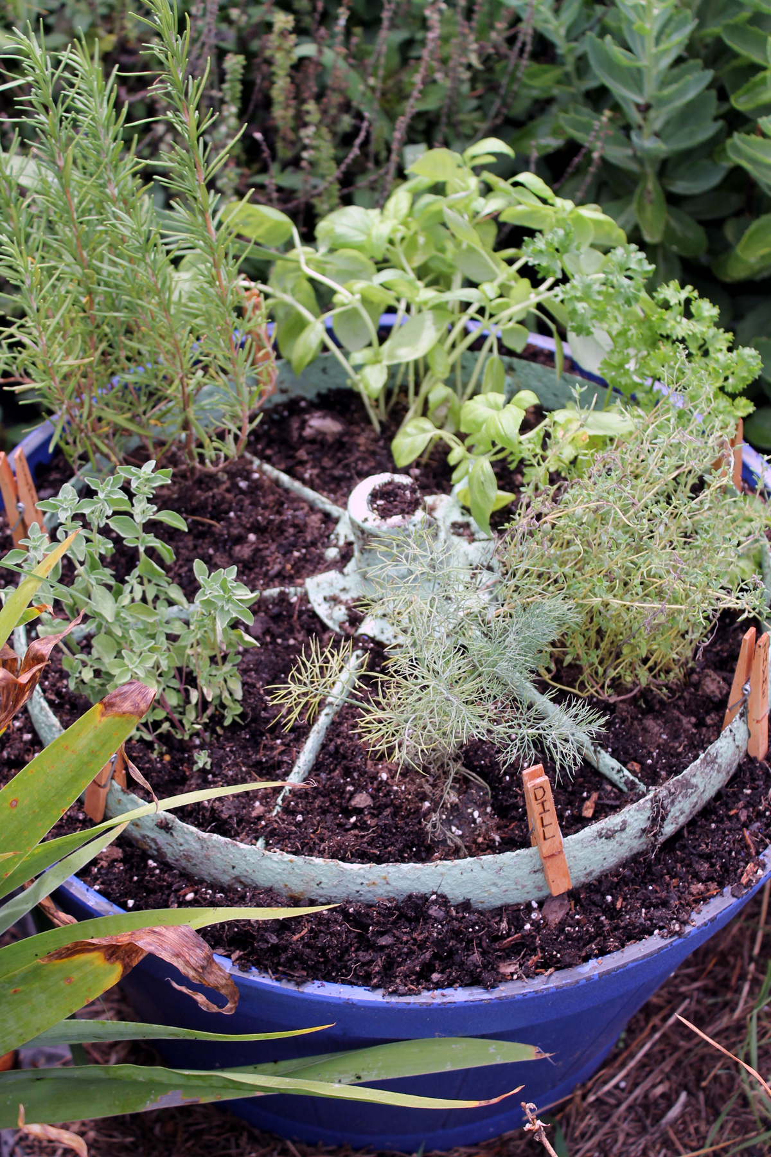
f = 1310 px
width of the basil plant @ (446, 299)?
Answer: Width-wise, the basil plant @ (446, 299) comes in at 11 in.
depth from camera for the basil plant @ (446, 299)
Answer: The camera sees the basil plant @ (446, 299) at a depth of 35 in.
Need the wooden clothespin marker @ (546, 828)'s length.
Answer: The maximum extent of the wooden clothespin marker @ (546, 828) is roughly 3 in.
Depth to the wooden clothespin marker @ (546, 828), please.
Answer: The camera is separated from the wooden clothespin marker @ (546, 828) by 27 in.
